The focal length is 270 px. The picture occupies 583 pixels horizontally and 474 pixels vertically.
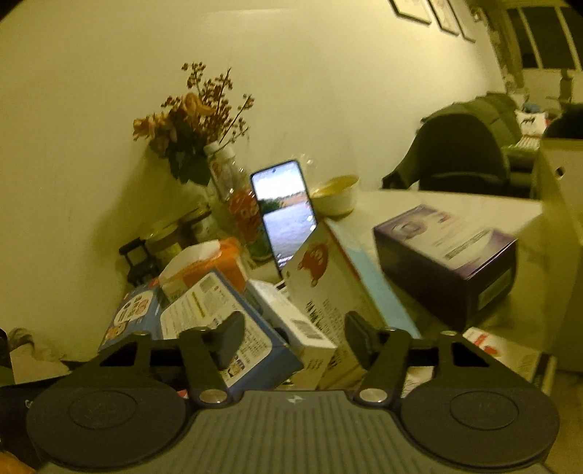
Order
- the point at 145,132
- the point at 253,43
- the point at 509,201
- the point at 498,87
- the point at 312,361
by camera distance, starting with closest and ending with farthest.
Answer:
1. the point at 312,361
2. the point at 509,201
3. the point at 145,132
4. the point at 253,43
5. the point at 498,87

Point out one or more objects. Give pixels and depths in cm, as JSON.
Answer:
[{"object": "flowers", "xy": [192, 120], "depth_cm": 45.8}, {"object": "small white box", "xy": [295, 321], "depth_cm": 21.2}, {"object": "lit phone", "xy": [284, 211], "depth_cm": 37.9}, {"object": "bear-printed box", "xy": [328, 287], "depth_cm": 23.6}, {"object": "purple box", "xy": [444, 263], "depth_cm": 20.3}]

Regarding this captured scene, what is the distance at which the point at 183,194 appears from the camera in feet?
1.98

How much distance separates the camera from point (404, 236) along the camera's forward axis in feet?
0.86

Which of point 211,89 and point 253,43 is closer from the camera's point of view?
point 211,89

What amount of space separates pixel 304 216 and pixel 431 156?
942 millimetres

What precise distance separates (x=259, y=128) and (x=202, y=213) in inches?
12.34

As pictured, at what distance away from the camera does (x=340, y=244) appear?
23.8cm

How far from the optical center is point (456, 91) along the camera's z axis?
56.74 inches

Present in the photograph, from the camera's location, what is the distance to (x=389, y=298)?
199mm

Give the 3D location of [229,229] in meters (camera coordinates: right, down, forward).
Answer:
(-0.147, -0.055, 0.602)

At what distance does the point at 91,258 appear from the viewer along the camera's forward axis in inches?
20.69

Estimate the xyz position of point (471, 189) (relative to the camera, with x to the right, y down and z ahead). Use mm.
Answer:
(756, -277, 971)

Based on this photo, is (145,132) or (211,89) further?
(211,89)

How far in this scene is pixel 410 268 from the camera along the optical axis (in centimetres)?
25.7

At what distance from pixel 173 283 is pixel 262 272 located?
0.473 ft

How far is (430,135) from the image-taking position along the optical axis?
96.5 centimetres

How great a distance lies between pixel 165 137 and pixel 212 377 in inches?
21.41
